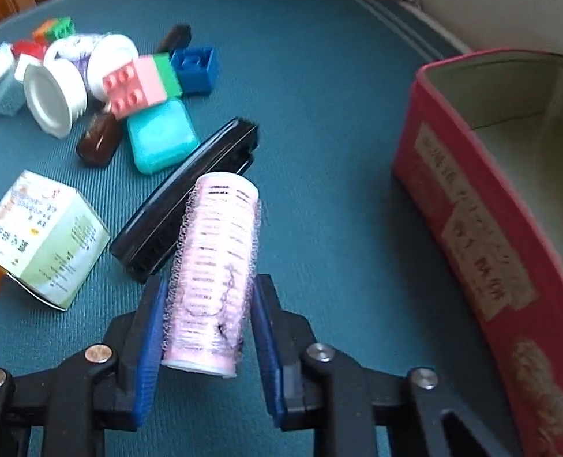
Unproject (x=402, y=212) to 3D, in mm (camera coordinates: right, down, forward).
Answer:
(65, -7, 183)

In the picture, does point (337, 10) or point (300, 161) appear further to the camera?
point (337, 10)

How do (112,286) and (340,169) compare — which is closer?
(112,286)

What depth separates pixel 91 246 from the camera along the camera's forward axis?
0.532ft

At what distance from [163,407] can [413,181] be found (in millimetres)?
162

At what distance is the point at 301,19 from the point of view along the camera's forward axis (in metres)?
0.296

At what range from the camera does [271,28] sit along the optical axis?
0.288 m

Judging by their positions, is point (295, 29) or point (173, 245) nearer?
point (173, 245)

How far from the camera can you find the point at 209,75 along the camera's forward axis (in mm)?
226

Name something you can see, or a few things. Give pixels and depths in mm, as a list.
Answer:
- pink hair roller [214,275]: 112 mm
- red tin [503,275]: 125 mm

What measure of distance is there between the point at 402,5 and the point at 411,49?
101mm

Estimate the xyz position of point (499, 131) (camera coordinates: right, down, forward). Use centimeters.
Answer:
(15.4, -6.0, 20.5)

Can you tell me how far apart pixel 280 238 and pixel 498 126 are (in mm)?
173

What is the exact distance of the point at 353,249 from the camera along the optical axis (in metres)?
0.172

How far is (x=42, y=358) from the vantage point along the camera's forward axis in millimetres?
140

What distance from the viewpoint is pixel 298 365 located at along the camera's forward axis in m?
0.080

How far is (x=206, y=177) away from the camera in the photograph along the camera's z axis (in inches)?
5.11

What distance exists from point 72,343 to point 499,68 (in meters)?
0.282
